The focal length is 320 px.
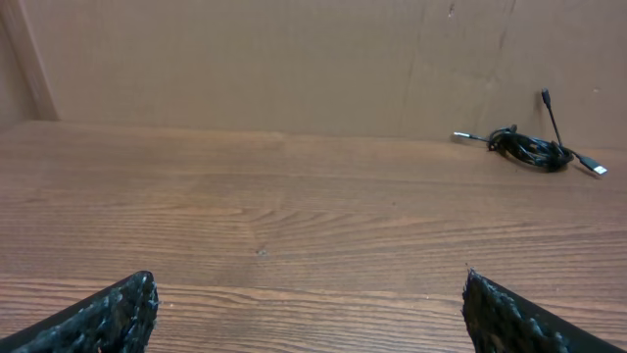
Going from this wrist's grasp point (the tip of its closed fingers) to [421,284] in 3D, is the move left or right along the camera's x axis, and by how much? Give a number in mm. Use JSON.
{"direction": "right", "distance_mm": 105}

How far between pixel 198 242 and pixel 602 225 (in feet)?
1.641

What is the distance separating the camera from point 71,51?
1.775ft

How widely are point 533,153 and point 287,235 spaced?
0.441 meters

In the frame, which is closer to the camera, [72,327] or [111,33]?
[72,327]

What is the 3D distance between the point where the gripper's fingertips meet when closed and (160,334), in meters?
0.218

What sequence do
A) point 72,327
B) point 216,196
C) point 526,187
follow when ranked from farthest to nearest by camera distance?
point 526,187 > point 216,196 > point 72,327

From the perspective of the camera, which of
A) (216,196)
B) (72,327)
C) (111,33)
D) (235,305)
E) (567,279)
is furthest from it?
(111,33)

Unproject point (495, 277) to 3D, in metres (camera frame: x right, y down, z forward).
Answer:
(0.183, 0.102, 0.320)

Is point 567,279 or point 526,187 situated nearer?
point 567,279

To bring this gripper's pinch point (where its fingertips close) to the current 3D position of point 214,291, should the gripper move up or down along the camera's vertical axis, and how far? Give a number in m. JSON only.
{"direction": "down", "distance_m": 0.071}

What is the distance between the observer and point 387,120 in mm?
600

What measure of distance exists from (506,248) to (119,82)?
65.6 cm

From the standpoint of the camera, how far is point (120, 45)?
1.760 ft

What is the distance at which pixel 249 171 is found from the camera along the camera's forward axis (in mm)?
480

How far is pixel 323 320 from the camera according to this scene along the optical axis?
0.887 ft

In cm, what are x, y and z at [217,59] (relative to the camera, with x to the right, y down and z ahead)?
(-16.9, -20.3, 54.7)

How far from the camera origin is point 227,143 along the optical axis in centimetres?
55.7

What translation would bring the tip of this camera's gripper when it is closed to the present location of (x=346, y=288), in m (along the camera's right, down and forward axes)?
(0.031, 0.072, 0.205)

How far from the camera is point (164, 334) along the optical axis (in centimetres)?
25.1

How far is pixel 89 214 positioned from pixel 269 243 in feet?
0.728

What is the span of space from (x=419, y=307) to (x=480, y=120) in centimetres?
44.1

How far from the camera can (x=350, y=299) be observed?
29.1 centimetres

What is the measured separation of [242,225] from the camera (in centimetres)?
37.1

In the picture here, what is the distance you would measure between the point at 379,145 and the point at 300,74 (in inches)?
7.49

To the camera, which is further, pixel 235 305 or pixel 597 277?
pixel 597 277

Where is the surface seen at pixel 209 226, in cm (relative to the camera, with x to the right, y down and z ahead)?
(-12.2, 5.6, 36.7)
